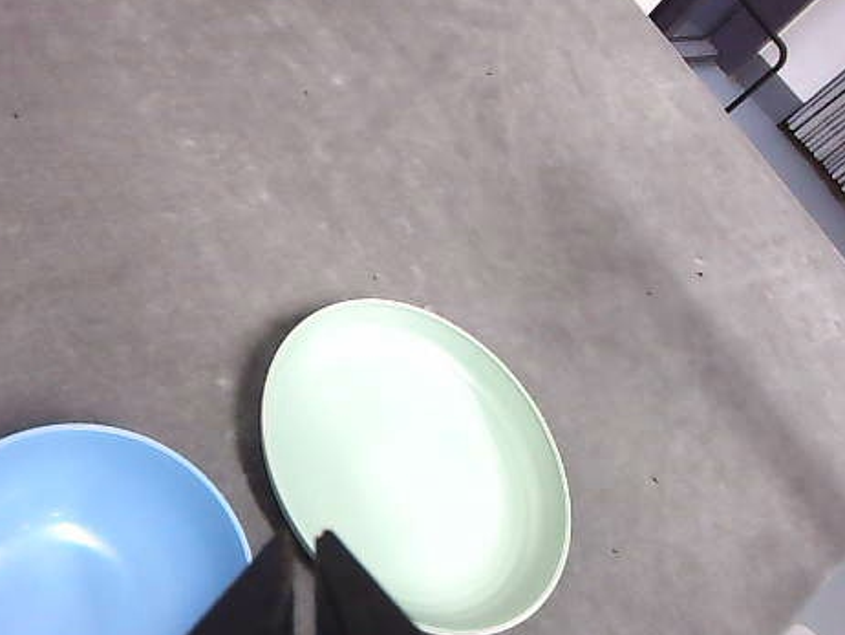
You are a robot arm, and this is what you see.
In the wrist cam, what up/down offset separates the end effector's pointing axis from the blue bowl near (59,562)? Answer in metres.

0.138 down

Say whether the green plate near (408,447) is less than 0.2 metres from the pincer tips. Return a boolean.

False

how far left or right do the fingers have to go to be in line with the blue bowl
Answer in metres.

0.107 left

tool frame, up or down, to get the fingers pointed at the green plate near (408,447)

down

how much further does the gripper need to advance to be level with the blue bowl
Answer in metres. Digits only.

0.200

